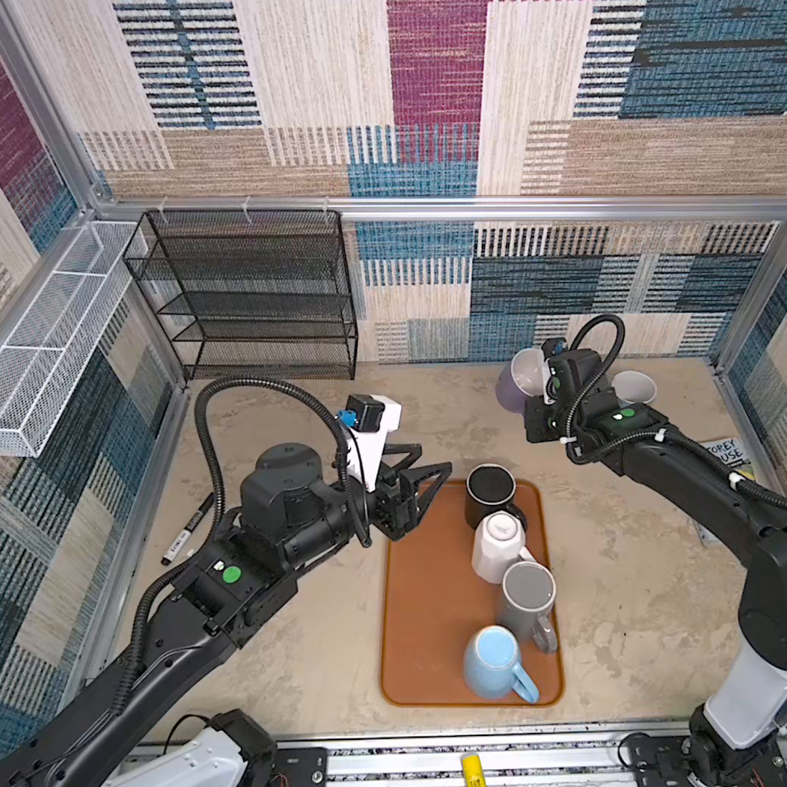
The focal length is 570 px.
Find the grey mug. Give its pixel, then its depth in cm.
(529, 589), 79.3 cm
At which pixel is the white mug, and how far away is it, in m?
(500, 536), 0.848 m
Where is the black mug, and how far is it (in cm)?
(490, 486), 92.2 cm
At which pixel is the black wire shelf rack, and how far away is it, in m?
(217, 281), 1.106 m
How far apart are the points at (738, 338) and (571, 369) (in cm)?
70.7
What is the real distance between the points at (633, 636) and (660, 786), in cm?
19.6
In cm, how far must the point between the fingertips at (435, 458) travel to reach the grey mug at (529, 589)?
27.1
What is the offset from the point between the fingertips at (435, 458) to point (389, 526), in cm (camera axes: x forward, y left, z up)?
-7.5, 4.7, -6.4
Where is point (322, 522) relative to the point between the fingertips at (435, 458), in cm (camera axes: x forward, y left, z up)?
-10.6, 11.0, -5.4
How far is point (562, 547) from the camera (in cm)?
95.8
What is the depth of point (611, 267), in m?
1.101
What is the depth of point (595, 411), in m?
0.695
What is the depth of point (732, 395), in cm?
123.5
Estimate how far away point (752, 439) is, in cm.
116.3
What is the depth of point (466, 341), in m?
1.233
